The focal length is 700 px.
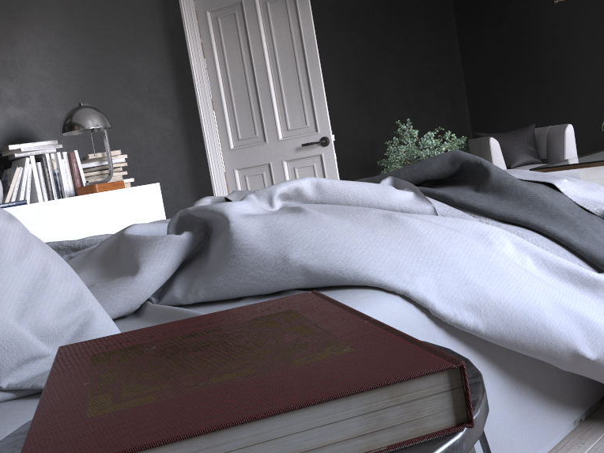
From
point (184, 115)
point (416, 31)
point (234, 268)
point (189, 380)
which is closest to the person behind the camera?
point (189, 380)

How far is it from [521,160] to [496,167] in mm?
4820

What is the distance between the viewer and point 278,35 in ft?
18.2

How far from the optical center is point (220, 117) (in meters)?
5.94

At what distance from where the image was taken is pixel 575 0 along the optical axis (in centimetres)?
761

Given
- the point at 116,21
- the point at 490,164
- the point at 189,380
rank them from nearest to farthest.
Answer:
the point at 189,380
the point at 490,164
the point at 116,21

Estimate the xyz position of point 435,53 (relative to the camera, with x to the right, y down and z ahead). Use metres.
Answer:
(1.60, -2.08, 8.34)

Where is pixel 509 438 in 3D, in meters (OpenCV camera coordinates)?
(0.50, 0.51, 1.69)

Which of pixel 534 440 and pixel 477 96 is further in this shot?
pixel 477 96

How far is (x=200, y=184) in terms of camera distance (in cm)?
583

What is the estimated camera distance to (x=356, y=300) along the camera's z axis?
1.40 m

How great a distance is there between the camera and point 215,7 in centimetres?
578

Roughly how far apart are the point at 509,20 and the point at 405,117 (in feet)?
5.83

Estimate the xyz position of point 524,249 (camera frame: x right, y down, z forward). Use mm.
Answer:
(535, 55, 1678)

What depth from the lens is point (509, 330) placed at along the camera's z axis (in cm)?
154

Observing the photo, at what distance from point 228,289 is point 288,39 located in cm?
434

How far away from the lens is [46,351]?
1087 millimetres

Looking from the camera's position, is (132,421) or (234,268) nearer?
(132,421)

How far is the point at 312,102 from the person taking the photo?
551 centimetres

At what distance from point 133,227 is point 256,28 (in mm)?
4209

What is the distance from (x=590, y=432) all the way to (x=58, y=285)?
1.49 metres

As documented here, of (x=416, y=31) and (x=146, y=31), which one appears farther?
(x=416, y=31)

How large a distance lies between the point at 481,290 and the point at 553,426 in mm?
569
